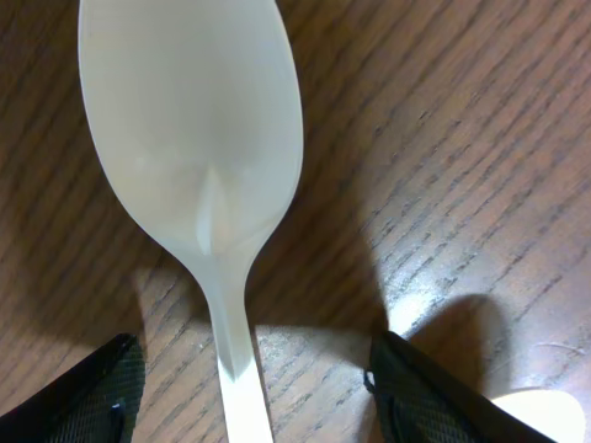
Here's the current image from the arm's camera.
the spoon near x=188, y=79 lateral offset from the gripper axis ... Left 11 mm
approach-axis distance from the gripper tips to the spoon near x=188, y=79 ... 7 mm
fingers-to-spoon near x=188, y=79 vertical offset, tool frame ... Up 64 mm
